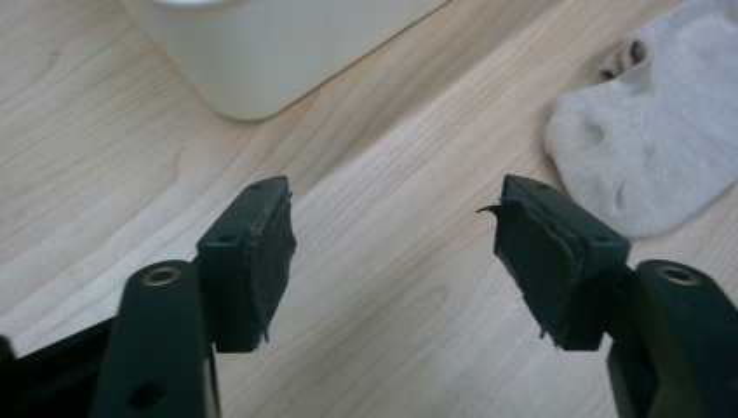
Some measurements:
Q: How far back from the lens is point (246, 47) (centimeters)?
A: 14.3 centimeters
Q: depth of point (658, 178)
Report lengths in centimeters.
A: 18.7 centimeters
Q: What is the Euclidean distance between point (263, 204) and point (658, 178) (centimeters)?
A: 19.6 centimeters
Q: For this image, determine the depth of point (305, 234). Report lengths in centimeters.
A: 16.9 centimeters
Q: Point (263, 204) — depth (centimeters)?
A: 9.0 centimeters
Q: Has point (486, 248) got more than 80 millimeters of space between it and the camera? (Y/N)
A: Y
